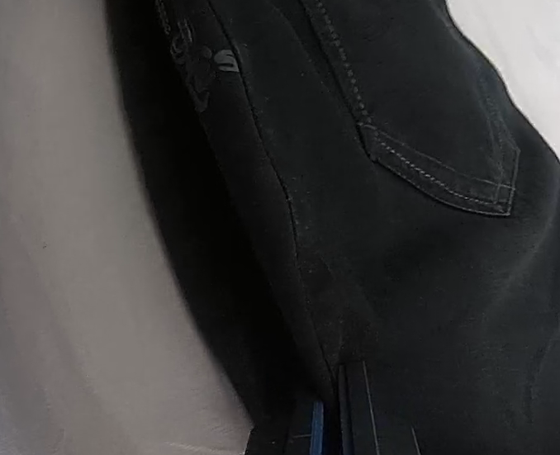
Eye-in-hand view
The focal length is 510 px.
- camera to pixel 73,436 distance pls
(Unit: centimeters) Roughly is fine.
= 12
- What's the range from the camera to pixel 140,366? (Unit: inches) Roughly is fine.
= 5
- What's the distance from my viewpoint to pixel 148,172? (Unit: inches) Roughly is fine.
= 6
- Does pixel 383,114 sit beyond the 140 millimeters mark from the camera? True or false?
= True
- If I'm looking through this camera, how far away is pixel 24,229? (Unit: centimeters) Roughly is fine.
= 13
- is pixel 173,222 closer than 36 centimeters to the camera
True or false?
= True
